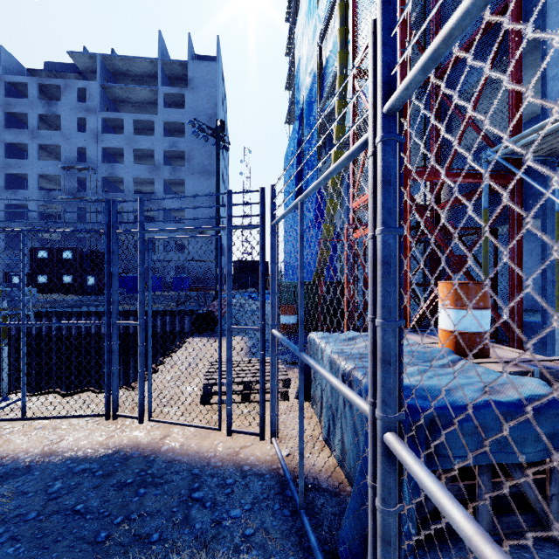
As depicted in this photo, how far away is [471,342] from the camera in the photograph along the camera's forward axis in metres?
3.23

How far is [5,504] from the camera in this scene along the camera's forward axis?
7.11 ft

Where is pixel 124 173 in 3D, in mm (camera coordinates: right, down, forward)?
(-21217, -14523, 38250)

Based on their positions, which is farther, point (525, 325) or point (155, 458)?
point (525, 325)

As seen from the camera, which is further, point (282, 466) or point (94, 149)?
point (94, 149)

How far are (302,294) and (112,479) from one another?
7.68 ft

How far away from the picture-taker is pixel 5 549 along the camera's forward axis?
5.91 feet

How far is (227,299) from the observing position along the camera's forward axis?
310 centimetres

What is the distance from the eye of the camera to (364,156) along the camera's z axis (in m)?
7.61

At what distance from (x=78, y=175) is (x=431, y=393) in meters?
47.8

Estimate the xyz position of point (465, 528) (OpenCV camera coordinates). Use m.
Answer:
(0.39, 0.53, 0.59)

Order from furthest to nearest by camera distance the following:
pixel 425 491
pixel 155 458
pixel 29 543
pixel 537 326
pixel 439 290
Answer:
pixel 537 326 > pixel 439 290 > pixel 155 458 > pixel 29 543 > pixel 425 491

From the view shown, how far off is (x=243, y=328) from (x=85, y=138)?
47.4 m

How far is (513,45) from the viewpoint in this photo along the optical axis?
236 inches

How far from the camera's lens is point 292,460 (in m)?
2.42

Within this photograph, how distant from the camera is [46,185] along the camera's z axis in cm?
4312

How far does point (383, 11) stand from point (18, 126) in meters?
57.4

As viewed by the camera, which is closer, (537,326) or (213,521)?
(213,521)

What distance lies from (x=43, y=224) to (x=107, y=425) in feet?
150

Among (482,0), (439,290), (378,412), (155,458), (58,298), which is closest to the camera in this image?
(482,0)

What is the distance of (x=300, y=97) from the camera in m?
22.3

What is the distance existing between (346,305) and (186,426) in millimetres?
3755

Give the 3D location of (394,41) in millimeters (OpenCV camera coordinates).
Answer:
(392, -813, 955)
